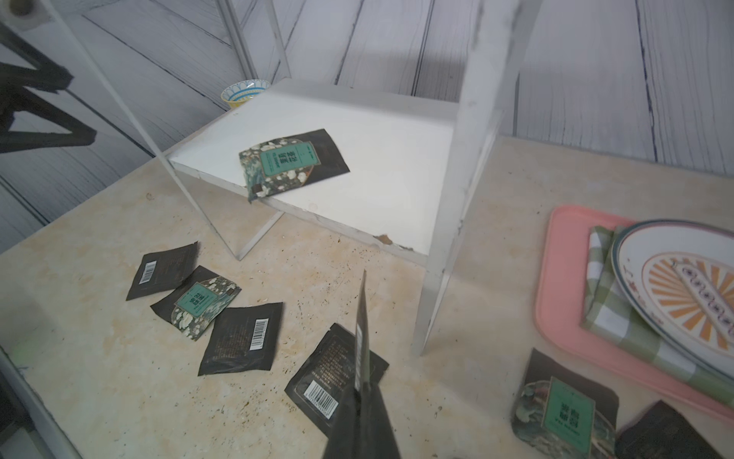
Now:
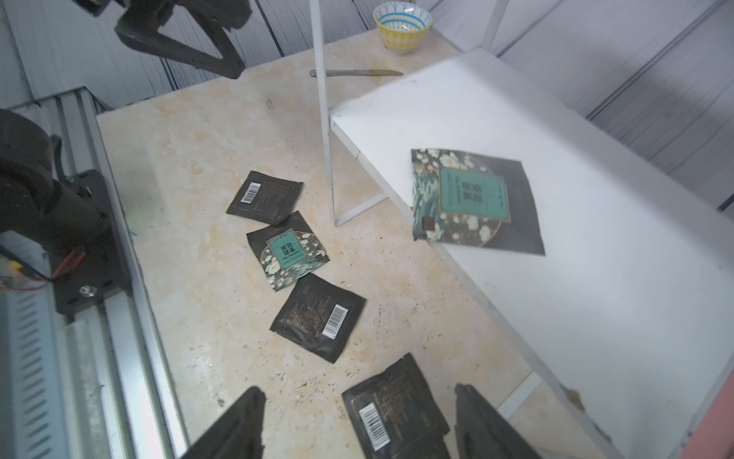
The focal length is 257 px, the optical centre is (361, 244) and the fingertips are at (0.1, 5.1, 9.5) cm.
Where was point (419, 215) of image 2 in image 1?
[250, 187]
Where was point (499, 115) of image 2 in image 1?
[303, 109]
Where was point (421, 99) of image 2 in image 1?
[243, 122]
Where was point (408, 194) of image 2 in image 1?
[242, 180]
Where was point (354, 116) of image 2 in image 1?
[190, 152]
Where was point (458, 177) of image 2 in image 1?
[275, 153]
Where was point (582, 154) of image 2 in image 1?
[365, 107]
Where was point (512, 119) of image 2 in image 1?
[313, 108]
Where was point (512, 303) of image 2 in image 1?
[329, 206]
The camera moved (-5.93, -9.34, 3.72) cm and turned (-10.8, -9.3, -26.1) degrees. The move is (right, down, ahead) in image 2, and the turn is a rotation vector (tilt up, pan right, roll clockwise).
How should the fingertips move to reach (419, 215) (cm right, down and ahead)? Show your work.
Same point in image 1: (250, 187)
Lens distortion: small
Corrected for the turn = (250, 187) rotated by (10.8, 9.3, 26.1) degrees = (337, 103)
Shift in y = 103 - 215 = -112 px
Pixels from centre = 103 - 244 = -141 px
Depth = (focal length · move down - pixels from centre · move ahead) / shift = (257 · (-9.34) - (-141) · 3.72) / (-112) = (-2400.38 - (-524.52)) / (-112) = -1875.86 / (-112) = 16.7 cm
Right of the camera ≈ 3.8 cm
Down from the camera ≈ -1.7 cm
Offset = (right, down, depth) - fingertips = (3.8, -1.7, 16.7) - (0.1, 5.1, 9.5) = (3.7, -6.8, 7.2) cm
If I closed now, would that point be between the fingertips? no
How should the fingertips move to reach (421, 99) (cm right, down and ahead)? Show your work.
Same point in image 1: (243, 122)
Lens distortion: small
Corrected for the turn = (243, 122) rotated by (10.8, 9.3, 26.1) degrees = (358, 29)
Shift in y = 29 - 99 = -70 px
Pixels from centre = 29 - 244 = -215 px
Depth = (focal length · move down - pixels from centre · move ahead) / shift = (257 · (-9.34) - (-215) · 3.72) / (-70) = (-2400.38 - (-799.8)) / (-70) = -1600.58 / (-70) = 22.9 cm
Right of the camera ≈ 5.3 cm
Down from the camera ≈ -12.0 cm
Offset = (right, down, depth) - fingertips = (5.3, -12.0, 22.9) - (0.1, 5.1, 9.5) = (5.2, -17.1, 13.4) cm
If I closed now, would that point be between the fingertips? no
